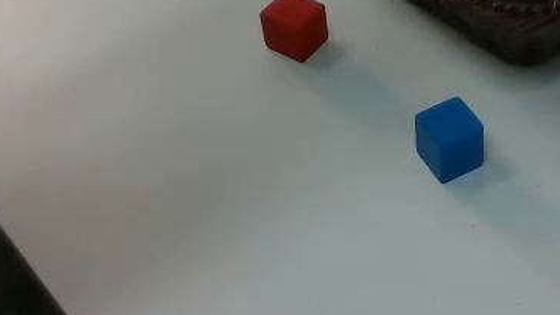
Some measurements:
Estimate the small blue block at (447, 127)'s real width, not how big it looks in the image.
(A) 3.9 centimeters
(B) 2.1 centimeters
A
